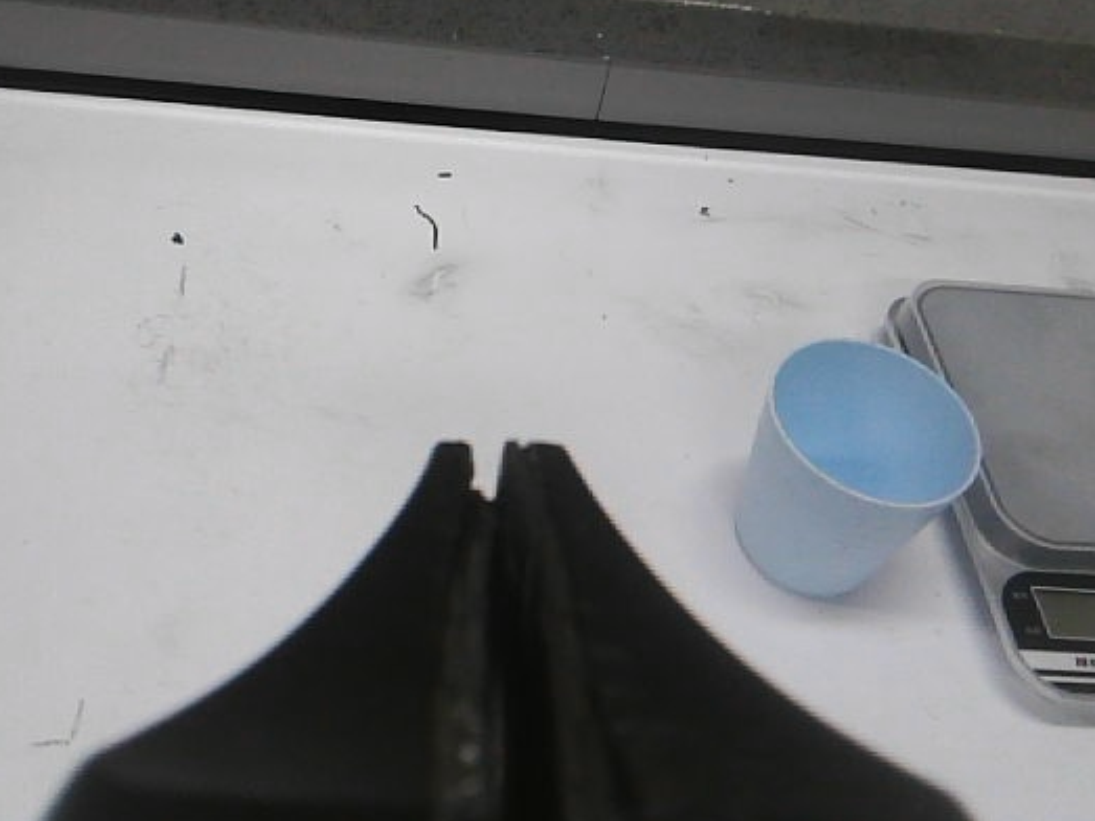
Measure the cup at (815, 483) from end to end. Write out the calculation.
True size ≈ 10.1 cm
Edge pixels: (746, 553), (928, 370)
Size in pixels = √((928 - 746)² + (553 - 370)²) = 258 px
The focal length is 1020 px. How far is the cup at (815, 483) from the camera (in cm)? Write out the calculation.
Depth = focal length × true size / size in pixels = 1020 × 10.1 / 258 = 39.9 cm
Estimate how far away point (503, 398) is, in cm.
46.2
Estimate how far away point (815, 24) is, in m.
0.559
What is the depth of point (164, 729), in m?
0.062
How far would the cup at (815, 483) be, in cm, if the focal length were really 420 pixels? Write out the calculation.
Depth = focal length × true size / size in pixels = 420 × 10.1 / 258 = 16.4 cm
